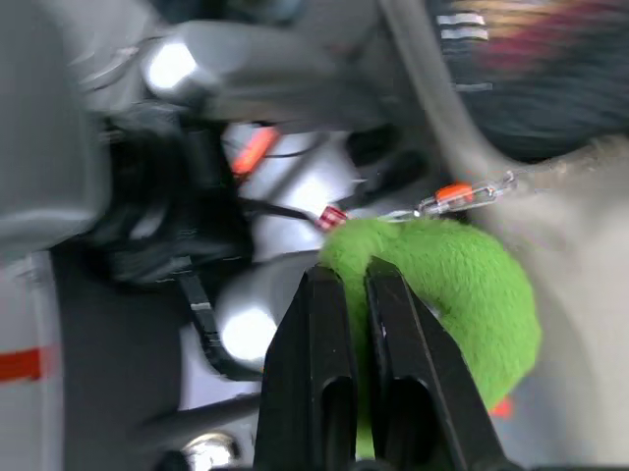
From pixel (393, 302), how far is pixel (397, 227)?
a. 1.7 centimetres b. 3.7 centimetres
b

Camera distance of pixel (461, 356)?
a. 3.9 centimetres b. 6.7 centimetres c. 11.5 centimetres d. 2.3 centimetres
b

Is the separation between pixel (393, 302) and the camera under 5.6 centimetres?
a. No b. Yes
a

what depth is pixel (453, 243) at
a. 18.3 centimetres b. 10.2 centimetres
b

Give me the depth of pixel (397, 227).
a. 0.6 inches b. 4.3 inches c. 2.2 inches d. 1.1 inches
b

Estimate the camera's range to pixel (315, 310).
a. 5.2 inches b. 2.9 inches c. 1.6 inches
b

